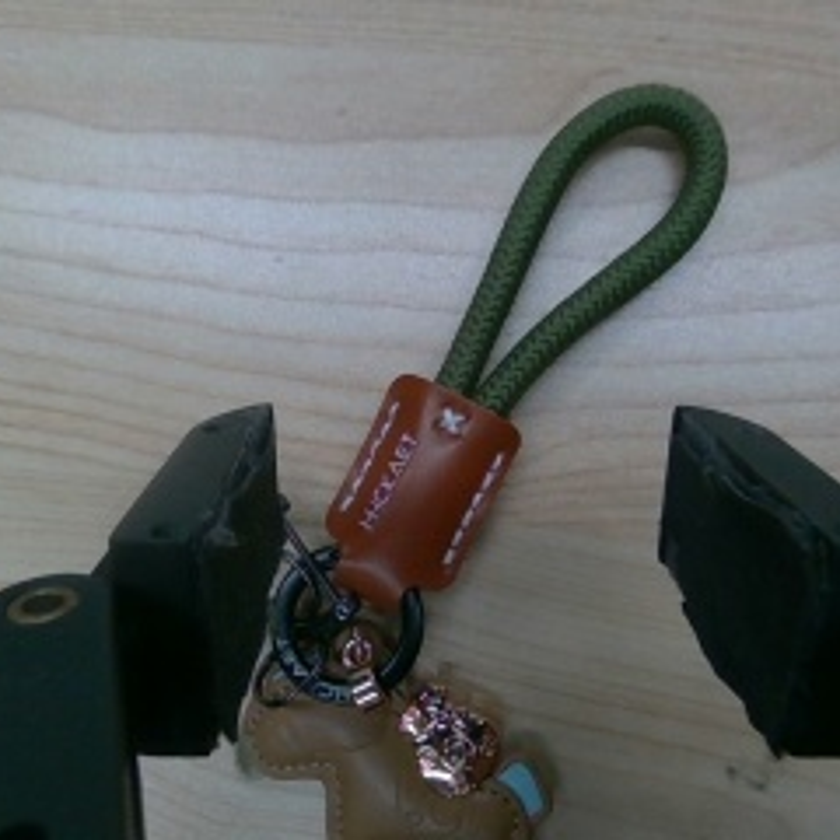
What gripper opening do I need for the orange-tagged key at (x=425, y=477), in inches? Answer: 1.0
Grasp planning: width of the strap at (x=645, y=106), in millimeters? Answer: 26
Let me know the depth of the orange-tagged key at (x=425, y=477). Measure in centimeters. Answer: 13.0
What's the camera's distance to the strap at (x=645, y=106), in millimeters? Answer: 131
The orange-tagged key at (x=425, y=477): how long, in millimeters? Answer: 37
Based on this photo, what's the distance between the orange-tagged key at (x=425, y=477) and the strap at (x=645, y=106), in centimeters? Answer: 7.4
